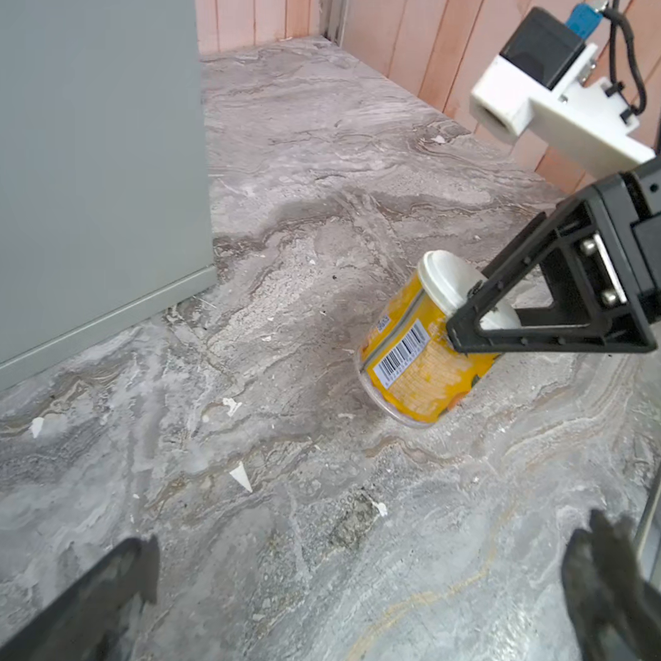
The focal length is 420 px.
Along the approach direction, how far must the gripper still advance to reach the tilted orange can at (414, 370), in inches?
Approximately 4.8 inches.
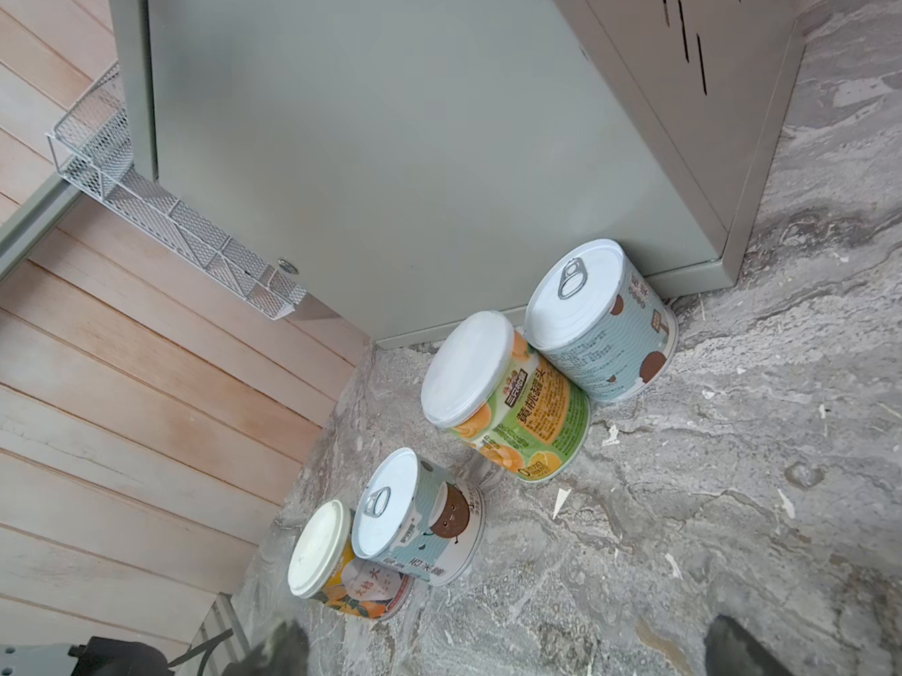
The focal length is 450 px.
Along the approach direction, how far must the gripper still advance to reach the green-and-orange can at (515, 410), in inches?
Approximately 6.5 inches.
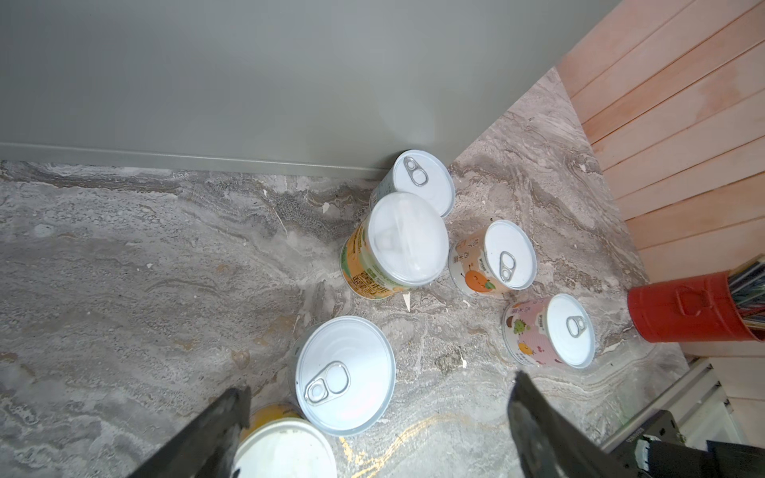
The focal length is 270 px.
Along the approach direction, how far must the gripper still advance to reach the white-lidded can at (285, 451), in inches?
Approximately 1.1 inches.
